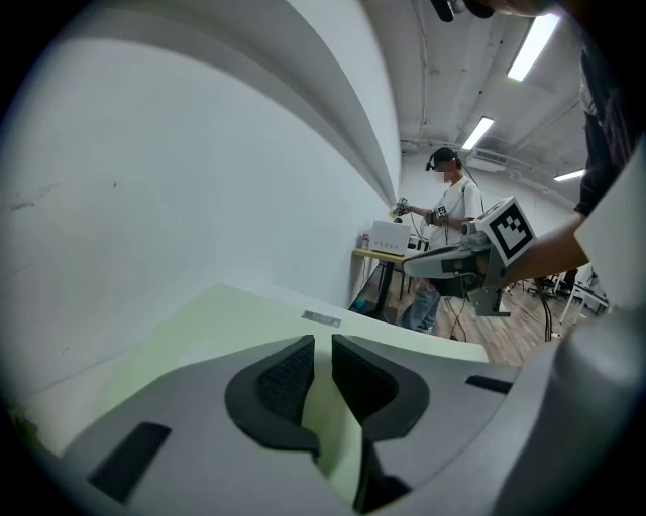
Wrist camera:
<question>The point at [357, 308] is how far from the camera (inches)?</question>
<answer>About 70.4 in.</answer>
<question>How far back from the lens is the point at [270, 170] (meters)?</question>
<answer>It's 0.391 m away.</answer>
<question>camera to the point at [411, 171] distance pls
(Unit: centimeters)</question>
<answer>395.4 cm.</answer>
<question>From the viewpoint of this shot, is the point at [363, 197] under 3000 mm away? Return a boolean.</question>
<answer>True</answer>
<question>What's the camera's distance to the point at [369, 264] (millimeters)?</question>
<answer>Roughly 2184 mm from the viewpoint.</answer>
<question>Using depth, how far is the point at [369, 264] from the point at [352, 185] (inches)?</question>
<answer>They're about 55.2 in apart.</answer>
